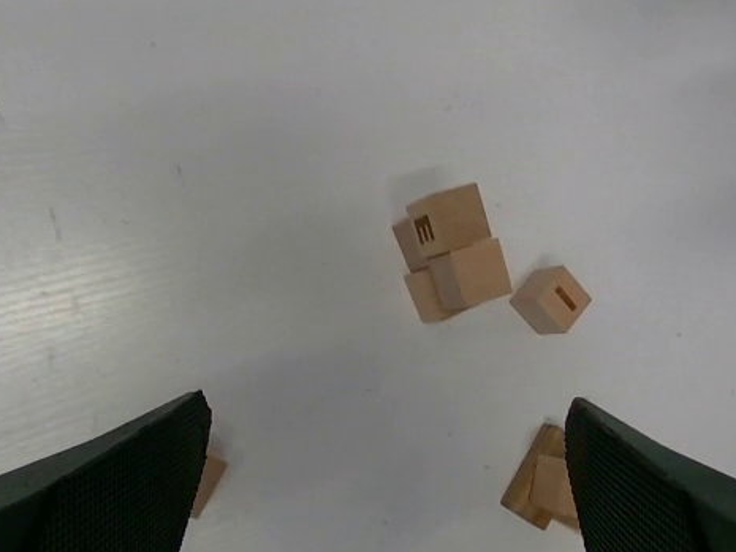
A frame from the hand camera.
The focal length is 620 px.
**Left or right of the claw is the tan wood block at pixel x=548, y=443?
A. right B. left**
A

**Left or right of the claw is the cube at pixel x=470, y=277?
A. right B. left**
A

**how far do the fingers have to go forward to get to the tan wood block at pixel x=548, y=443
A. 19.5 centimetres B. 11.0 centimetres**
B

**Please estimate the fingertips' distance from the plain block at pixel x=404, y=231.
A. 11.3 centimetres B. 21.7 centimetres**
B

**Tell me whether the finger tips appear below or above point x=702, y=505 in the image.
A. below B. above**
B

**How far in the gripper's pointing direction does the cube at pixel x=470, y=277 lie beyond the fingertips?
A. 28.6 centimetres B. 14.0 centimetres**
B

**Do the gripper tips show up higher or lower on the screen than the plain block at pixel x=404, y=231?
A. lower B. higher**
A

